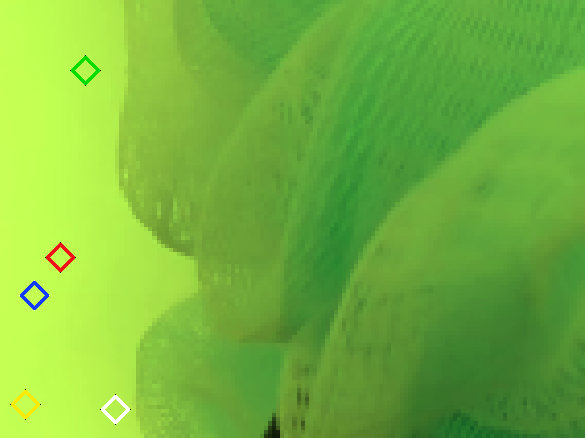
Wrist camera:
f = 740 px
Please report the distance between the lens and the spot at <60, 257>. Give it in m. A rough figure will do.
0.21m
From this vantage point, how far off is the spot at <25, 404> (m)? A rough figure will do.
0.22m
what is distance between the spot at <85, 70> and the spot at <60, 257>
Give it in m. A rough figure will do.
0.05m
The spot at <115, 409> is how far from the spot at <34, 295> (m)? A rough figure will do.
0.04m
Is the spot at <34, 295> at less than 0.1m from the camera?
No
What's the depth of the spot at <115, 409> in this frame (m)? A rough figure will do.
0.22m
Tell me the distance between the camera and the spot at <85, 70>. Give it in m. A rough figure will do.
0.19m
